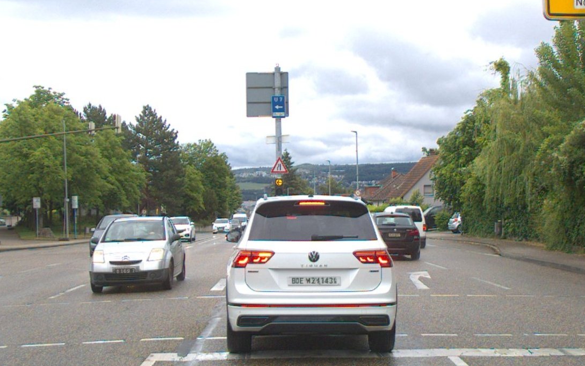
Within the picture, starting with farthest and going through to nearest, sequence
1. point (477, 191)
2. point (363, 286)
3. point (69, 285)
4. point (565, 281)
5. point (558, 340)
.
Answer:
point (477, 191), point (69, 285), point (565, 281), point (558, 340), point (363, 286)

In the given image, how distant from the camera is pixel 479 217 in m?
49.1

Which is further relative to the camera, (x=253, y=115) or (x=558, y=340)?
(x=253, y=115)

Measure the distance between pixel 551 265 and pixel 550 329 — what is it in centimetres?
1421

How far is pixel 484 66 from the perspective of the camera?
1814 inches

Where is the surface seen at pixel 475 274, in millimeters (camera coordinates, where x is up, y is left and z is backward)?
(-2099, -4408, -20716)

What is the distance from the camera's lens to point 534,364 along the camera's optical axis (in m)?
8.61

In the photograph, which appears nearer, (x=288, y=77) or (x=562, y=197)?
(x=562, y=197)

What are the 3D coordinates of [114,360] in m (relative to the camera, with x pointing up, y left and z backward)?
(-1.78, 1.87, -9.09)

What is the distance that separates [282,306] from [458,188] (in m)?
45.1

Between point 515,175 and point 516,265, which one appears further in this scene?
point 515,175

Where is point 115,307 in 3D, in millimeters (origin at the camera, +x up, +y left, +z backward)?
(-2006, 2991, -14673)

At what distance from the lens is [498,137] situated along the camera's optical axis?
38.1 metres

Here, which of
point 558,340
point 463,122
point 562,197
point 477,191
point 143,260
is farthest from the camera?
point 463,122

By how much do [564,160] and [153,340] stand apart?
1854 centimetres

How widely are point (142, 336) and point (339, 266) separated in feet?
11.0

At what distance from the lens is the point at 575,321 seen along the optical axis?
12.1m

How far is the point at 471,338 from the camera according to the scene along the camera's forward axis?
33.8 ft

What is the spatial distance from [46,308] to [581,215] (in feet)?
62.2

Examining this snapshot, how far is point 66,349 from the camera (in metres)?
10.1

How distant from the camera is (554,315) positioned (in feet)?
42.1

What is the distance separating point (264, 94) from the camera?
41013mm

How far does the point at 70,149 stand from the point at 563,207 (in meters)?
45.2
